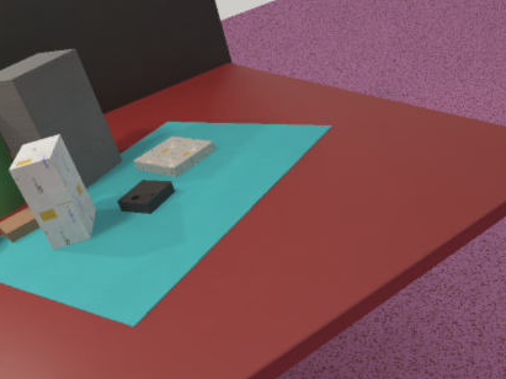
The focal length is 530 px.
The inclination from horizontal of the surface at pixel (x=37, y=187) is 90 deg.
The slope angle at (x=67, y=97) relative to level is 90 deg.
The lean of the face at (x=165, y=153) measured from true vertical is 90 deg.
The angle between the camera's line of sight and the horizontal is 28 deg.
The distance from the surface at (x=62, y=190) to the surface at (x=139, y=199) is 0.127 m.
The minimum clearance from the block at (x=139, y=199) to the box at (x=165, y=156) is 0.047 m.
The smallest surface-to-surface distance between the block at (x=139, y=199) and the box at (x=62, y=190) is 0.049 m.
